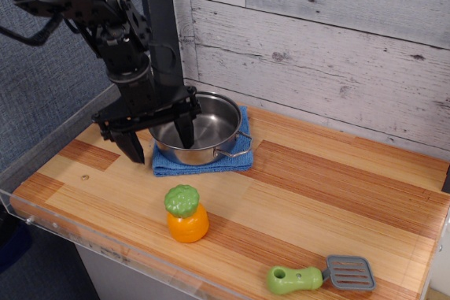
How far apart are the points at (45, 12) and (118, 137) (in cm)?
15.0
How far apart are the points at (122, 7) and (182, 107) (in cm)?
12.3
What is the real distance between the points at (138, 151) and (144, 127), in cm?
3.3
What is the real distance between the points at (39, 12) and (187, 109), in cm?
16.6
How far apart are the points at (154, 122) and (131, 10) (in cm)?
12.2
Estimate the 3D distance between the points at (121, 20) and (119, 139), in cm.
11.4
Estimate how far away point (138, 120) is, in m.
0.471
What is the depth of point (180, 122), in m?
0.469
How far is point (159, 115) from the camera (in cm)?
47.1
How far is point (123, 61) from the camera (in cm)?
40.4
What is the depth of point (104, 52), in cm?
39.5
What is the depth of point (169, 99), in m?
0.456
